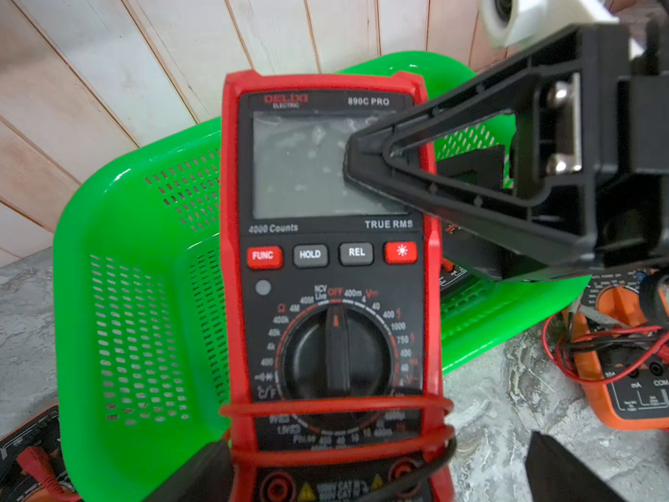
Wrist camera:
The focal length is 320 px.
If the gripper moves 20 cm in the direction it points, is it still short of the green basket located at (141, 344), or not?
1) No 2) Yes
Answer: 1)
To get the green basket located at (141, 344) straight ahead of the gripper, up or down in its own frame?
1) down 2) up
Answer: 1)
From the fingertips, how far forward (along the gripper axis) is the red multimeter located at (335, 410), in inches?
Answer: 0.2 in
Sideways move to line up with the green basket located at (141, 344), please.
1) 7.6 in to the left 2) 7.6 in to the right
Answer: 1)
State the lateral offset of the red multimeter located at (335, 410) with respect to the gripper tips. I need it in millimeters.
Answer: 13 mm to the left
